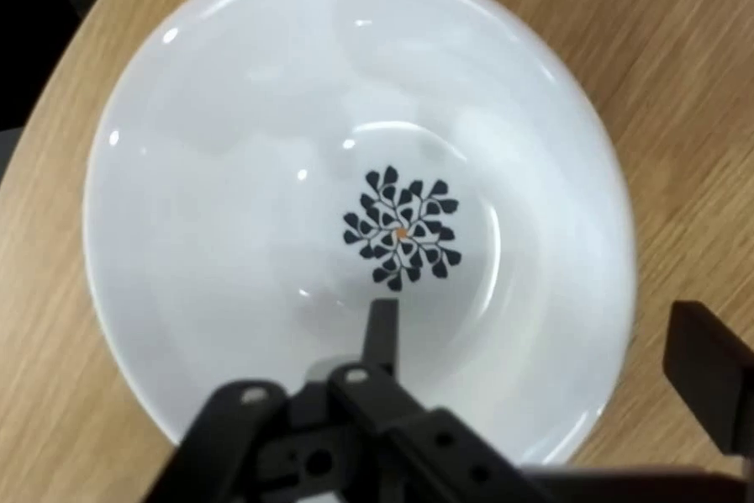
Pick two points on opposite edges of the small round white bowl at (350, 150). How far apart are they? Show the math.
True size ≈ 13.5 cm
Edge pixels: (86, 188), (630, 221)
Apparent size = sqrt((630 - 86)^2 + (221 - 188)^2) = 545 px
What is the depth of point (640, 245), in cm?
19.3
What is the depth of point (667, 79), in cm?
18.0
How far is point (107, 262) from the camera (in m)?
0.167
